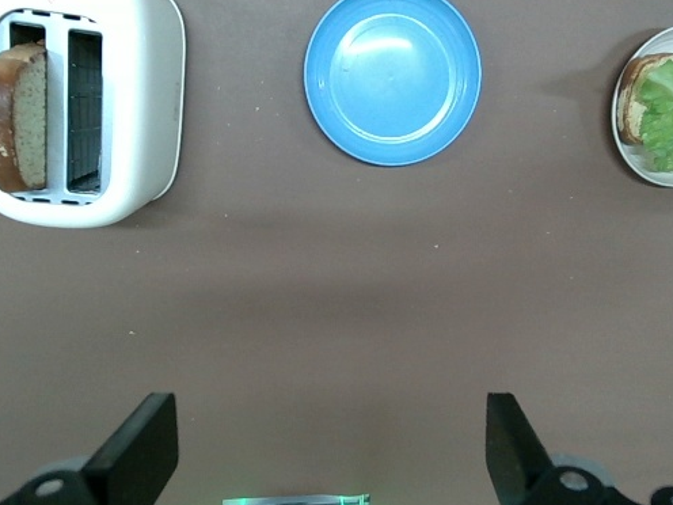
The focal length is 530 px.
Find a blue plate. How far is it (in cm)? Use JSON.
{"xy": [394, 71], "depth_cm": 59.7}
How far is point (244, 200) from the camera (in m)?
0.610
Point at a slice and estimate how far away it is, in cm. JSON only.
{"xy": [14, 76], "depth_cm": 36.0}
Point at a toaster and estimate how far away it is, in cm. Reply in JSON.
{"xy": [110, 30], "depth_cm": 40.8}
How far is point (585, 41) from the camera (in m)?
0.630
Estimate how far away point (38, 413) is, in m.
0.628
